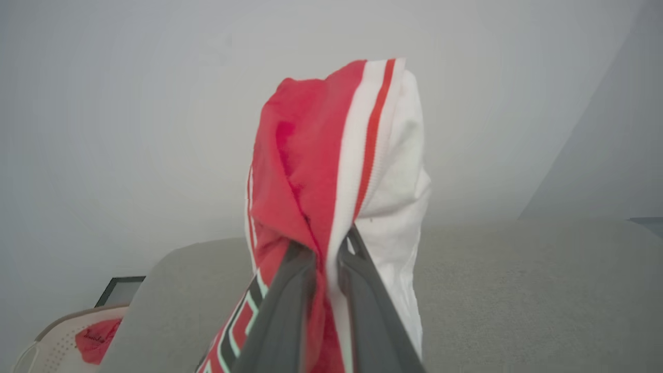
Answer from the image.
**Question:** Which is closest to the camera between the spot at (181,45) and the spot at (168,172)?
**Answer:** the spot at (181,45)

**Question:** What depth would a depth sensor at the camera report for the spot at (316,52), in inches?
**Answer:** about 17.2 inches

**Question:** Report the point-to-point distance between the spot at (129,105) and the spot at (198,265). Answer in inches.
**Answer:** about 12.6 inches

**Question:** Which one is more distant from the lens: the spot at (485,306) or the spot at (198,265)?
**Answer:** the spot at (198,265)

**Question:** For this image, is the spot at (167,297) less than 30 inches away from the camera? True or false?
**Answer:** true

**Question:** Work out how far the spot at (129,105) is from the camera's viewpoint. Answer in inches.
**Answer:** about 17.8 inches

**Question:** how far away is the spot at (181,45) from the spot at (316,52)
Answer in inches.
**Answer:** about 8.7 inches

